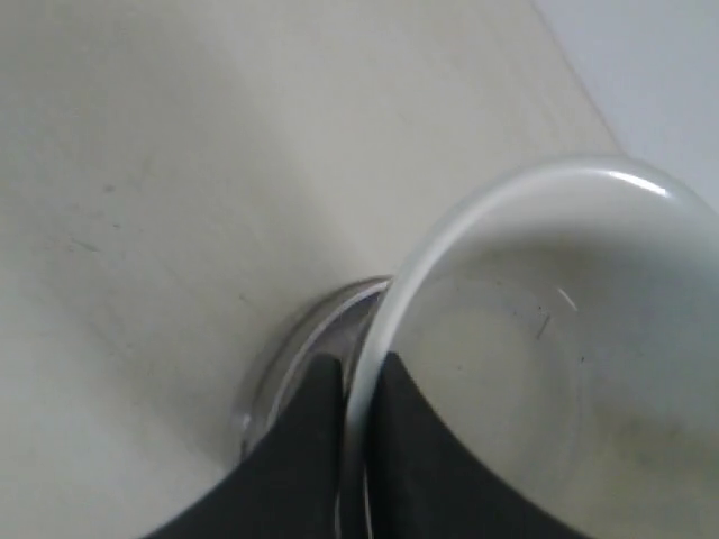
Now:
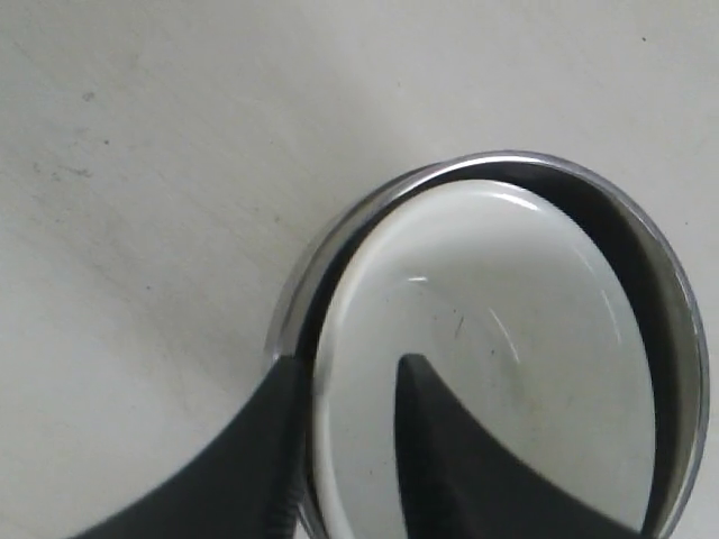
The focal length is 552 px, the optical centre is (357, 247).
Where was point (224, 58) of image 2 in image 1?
[216, 170]
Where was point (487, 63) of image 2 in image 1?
[410, 194]
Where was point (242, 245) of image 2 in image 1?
[212, 318]
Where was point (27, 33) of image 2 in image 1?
[65, 133]
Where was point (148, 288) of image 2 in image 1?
[132, 348]
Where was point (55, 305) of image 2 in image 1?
[53, 357]
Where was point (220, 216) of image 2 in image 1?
[198, 293]
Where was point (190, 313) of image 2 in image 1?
[163, 372]
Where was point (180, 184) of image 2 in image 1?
[169, 265]
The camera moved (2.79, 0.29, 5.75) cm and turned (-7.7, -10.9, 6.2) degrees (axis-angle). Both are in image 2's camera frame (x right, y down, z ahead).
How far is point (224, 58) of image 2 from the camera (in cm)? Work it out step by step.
Match in image 1: (216, 170)
Lens distortion: small
With the camera's turn undone = (216, 170) rotated by (7.7, 10.9, -6.2) degrees = (310, 106)
Shift in x = 310 - 224 = 86 px
Pixels from centre = 310 - 357 = -47 px
Depth = (focal length * move right - pixels from centre * move ahead) / shift = (552 * 2.79 - (-47) * 5.75) / 86 = (1540.08 - (-270.25)) / 86 = 1810.33 / 86 = 21.1 cm
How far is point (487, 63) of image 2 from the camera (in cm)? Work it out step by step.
Match in image 1: (410, 194)
Lens distortion: small
With the camera's turn undone = (410, 194) rotated by (7.7, 10.9, -6.2) degrees = (511, 102)
Shift in y = 102 - 63 = 39 px
Pixels from centre = 102 - 247 = -145 px
Depth = (focal length * move down - pixels from centre * move ahead) / shift = (552 * 0.29 - (-145) * 5.75) / 39 = (160.08 - (-833.75)) / 39 = 993.83 / 39 = 25.5 cm
